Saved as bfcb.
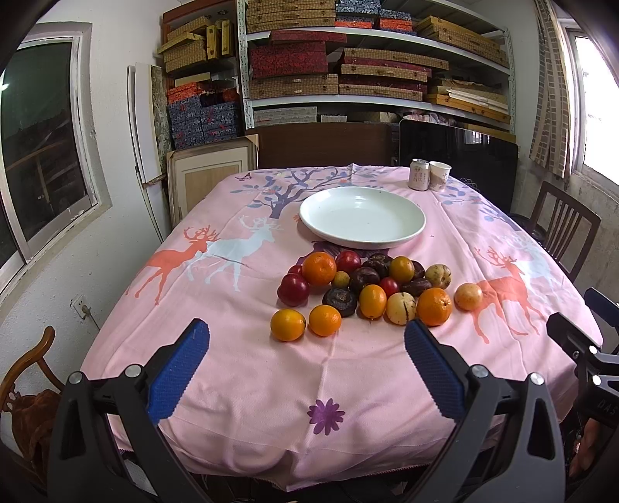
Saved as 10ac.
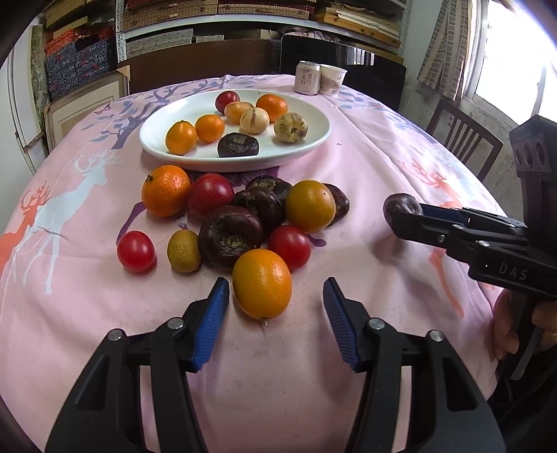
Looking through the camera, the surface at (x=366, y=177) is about 23.7 centimetres away.
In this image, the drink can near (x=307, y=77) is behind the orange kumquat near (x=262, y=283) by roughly 32.7 centimetres.
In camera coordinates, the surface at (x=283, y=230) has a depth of 13.8 centimetres.
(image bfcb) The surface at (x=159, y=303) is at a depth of 30.0 centimetres.
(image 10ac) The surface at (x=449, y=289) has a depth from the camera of 13.6 centimetres.
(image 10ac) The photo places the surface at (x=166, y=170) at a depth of 15.5 centimetres.
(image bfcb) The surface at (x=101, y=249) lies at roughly 90.6 centimetres from the camera.
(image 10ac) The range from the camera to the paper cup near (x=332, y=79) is 44.0 centimetres.
